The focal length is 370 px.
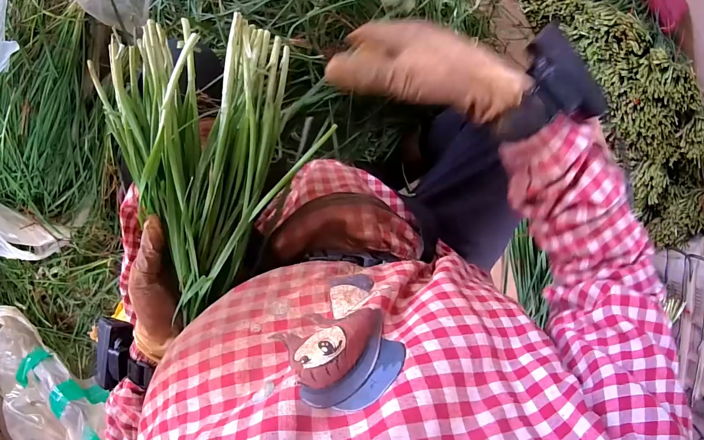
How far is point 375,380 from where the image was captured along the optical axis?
17.6cm

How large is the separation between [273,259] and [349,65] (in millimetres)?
172

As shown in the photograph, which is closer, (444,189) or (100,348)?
(100,348)

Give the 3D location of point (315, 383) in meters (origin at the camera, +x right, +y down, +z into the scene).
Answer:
(-0.016, 0.079, 0.164)

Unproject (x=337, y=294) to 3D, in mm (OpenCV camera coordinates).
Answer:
(-9, 47, 230)

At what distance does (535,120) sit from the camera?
21.7 cm

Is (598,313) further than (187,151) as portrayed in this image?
No

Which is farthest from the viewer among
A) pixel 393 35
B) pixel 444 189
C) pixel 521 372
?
pixel 444 189

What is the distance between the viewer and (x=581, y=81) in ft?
0.660

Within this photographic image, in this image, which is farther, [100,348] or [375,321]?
[100,348]

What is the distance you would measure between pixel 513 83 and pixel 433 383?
0.613 ft

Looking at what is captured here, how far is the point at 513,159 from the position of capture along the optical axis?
252mm

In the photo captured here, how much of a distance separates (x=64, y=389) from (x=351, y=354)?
2.240ft

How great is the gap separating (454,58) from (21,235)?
0.755 metres

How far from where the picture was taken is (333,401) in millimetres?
162

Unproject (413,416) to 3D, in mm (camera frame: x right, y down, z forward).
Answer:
(29, 84, 141)

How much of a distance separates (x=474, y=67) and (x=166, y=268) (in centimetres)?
27.7

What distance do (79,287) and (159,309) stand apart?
0.563 meters

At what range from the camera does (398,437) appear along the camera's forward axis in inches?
5.16

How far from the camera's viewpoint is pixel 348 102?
507 mm

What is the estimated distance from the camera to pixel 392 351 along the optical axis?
19.7 cm

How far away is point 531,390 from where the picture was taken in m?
0.168

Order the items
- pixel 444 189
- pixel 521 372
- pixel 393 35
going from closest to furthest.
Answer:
pixel 521 372 → pixel 393 35 → pixel 444 189
